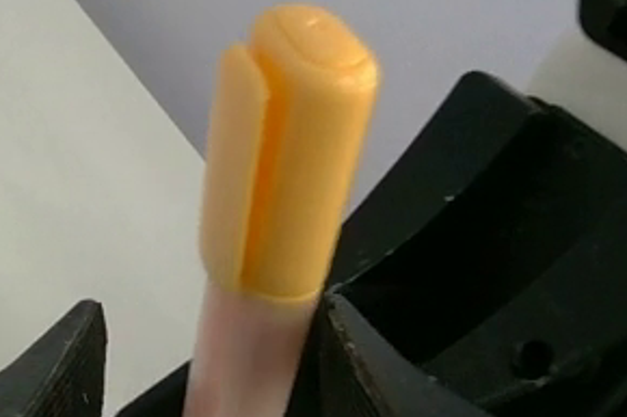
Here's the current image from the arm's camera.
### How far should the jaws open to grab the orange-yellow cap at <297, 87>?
2.2 cm

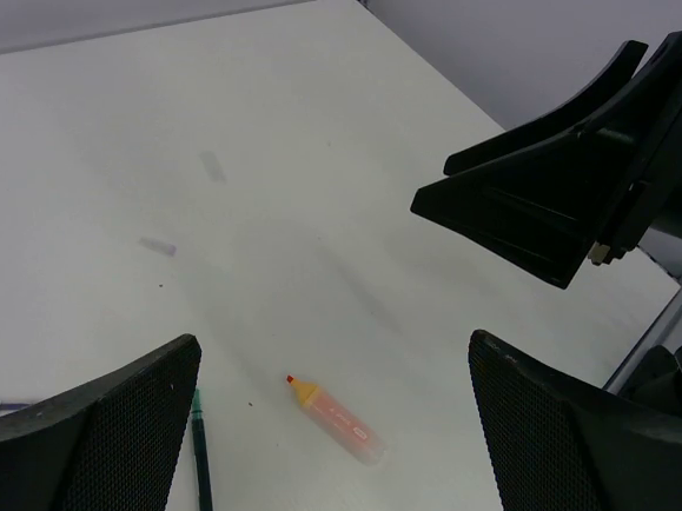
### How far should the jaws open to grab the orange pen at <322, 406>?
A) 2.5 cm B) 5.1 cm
A) 2.5 cm

